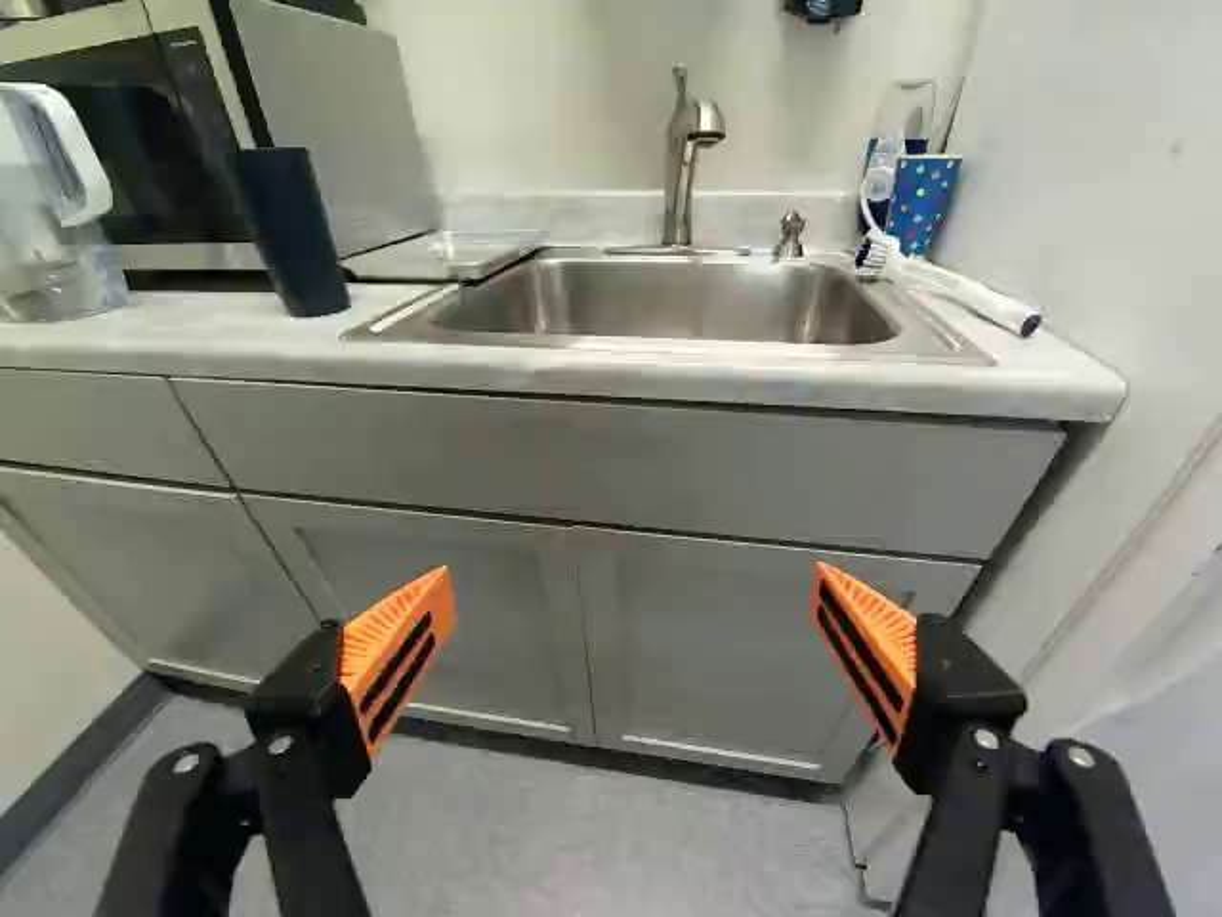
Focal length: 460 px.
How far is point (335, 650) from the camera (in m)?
0.122
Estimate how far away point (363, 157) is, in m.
0.694
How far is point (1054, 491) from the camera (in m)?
0.423
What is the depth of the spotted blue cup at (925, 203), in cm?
66.1
